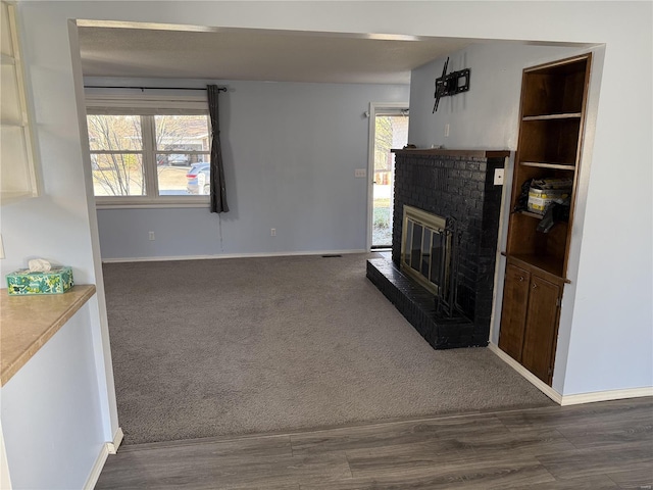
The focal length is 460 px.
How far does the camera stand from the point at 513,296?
3.07 meters

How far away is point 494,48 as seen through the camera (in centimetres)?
317

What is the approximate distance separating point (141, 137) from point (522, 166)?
4.41 metres

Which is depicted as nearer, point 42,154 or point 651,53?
point 42,154

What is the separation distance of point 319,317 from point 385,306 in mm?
645

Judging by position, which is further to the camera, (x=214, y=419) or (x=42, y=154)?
(x=214, y=419)

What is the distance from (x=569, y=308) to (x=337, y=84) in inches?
164

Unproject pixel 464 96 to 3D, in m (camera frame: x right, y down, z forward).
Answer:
(1.11, -1.19, 3.65)

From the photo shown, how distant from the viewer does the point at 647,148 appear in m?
2.39

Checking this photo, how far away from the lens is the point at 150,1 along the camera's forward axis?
5.92ft

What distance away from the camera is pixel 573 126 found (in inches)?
115

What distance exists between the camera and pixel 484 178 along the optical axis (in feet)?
10.2

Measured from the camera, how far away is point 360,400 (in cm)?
268

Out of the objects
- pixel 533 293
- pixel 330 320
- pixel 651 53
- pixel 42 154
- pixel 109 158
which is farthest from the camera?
pixel 109 158

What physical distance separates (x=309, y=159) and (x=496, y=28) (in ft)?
13.0

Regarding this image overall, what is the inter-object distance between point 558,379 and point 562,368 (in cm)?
8

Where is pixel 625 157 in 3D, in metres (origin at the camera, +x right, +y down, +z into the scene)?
(1.56, -0.45, 2.38)

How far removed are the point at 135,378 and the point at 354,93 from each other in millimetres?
4308

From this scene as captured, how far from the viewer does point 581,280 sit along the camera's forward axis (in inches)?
98.1

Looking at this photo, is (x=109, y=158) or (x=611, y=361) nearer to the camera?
(x=611, y=361)

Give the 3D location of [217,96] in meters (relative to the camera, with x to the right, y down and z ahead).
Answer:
(-1.29, -1.77, 5.42)

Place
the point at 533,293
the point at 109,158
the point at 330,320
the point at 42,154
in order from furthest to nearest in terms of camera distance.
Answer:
1. the point at 109,158
2. the point at 330,320
3. the point at 533,293
4. the point at 42,154

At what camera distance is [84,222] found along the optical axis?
1.95m
